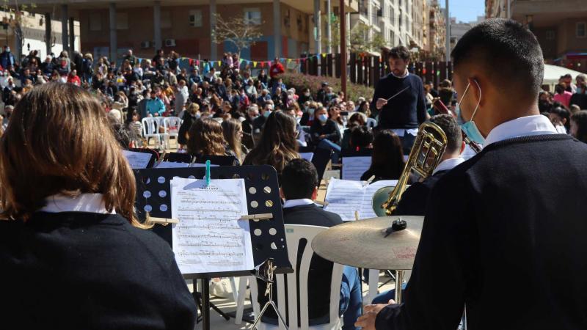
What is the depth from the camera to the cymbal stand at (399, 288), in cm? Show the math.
Edge pixels: (399, 269), (397, 303)
Actual size across the view ≈ 15.9 cm
Size in the image = √((399 − 397)² + (303 − 269)²) = 34 px
Focal length ≈ 690 px
Distance from the camera = focal length × actual size / size in the image = 690 × 15.9 / 34 = 322.7 cm
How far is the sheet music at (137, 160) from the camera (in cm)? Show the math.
Edge pixels: (122, 151), (152, 155)
Actual size across the view ≈ 21.9 cm
Size in the image = √((152 − 122)² + (155 − 151)²) = 30 px
Distance from the camera = focal length × actual size / size in the image = 690 × 21.9 / 30 = 503.7 cm
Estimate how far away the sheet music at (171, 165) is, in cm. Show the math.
Edge pixels: (154, 165), (189, 165)
Actual size across the view ≈ 27.0 cm
Size in the image = 189 − 154 = 35 px
Distance from the camera = focal length × actual size / size in the image = 690 × 27.0 / 35 = 532.3 cm
